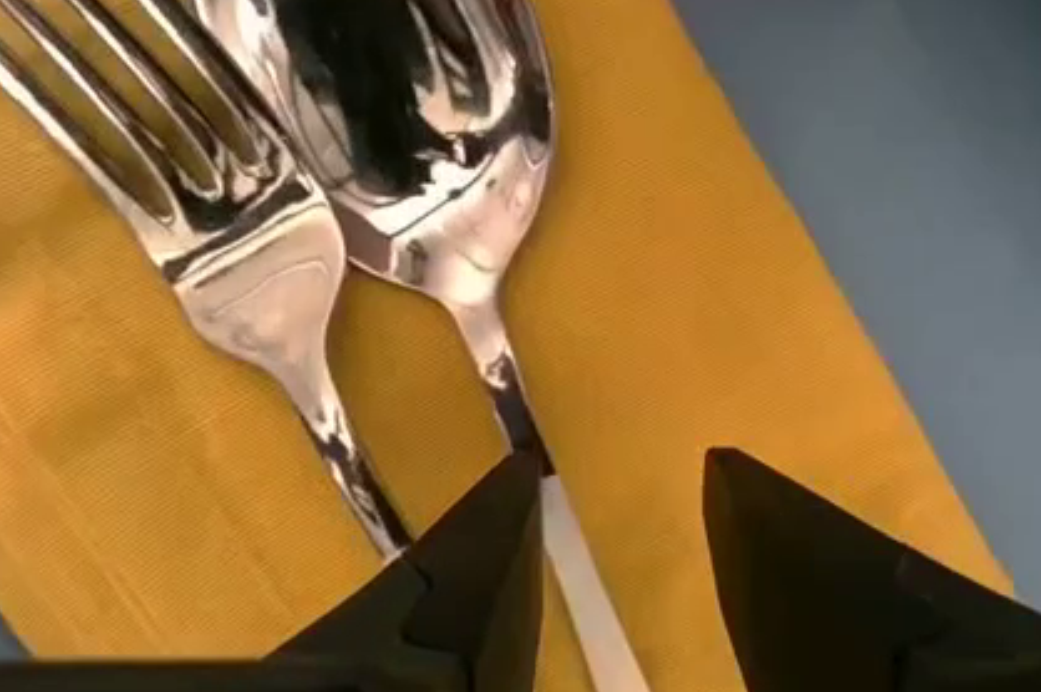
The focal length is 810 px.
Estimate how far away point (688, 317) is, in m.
0.125
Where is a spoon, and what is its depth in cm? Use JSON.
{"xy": [362, 3], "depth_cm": 10.5}
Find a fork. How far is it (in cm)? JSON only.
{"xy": [227, 217], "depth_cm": 10.9}
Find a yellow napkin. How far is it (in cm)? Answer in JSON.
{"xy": [90, 451], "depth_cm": 11.4}
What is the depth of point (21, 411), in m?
0.111
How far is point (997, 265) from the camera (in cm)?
13.4
